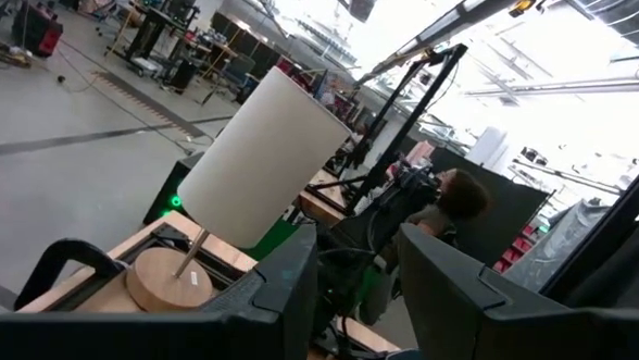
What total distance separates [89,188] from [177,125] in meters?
2.148

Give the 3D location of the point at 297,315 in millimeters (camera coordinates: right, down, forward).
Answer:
(-5, 28, 72)

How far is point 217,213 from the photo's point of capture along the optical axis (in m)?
0.514

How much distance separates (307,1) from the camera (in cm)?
509.6

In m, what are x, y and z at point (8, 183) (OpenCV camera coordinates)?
(-1.678, 0.018, 1.920)

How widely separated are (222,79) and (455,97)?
3.582 metres

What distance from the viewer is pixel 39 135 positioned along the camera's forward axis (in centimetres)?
248.5

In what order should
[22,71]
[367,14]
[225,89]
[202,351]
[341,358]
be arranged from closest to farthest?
[202,351], [341,358], [22,71], [367,14], [225,89]

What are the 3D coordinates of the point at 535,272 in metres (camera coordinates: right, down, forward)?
(1.649, 0.706, 2.623)

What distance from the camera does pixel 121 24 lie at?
548.3 centimetres

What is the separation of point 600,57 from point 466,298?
4.053 meters

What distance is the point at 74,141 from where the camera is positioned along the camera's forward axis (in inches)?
105.47

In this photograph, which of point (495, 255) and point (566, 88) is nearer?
point (495, 255)

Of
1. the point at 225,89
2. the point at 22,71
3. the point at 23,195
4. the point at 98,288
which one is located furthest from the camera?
the point at 225,89

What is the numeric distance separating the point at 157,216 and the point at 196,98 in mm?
3827

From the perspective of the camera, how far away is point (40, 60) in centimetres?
362.3

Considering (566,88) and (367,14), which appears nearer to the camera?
(566,88)

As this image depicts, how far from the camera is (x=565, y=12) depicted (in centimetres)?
288.0

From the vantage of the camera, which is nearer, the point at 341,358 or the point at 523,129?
the point at 341,358

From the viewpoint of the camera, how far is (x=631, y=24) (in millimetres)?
2054

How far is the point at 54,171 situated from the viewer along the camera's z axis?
2.243 m

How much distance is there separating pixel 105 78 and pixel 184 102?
3.812ft

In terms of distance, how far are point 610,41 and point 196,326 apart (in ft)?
12.726
